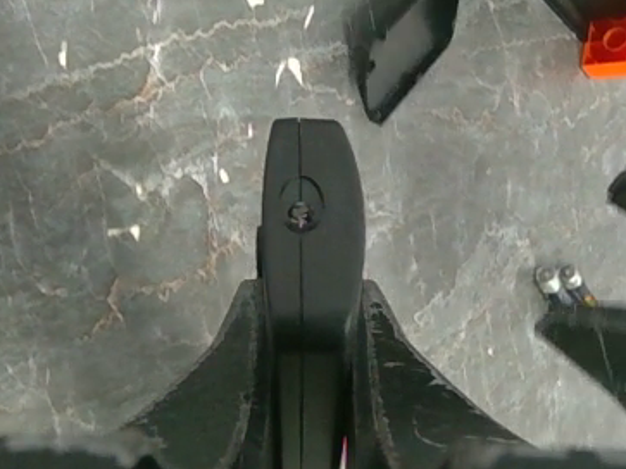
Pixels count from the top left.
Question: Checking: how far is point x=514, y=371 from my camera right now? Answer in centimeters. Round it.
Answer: 33

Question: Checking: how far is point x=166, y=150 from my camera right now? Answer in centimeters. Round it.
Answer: 18

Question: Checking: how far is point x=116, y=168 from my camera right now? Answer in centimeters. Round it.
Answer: 17

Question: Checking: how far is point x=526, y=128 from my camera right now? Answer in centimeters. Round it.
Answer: 34

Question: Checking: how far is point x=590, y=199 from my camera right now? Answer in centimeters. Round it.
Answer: 40

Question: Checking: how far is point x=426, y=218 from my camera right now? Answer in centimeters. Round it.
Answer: 27

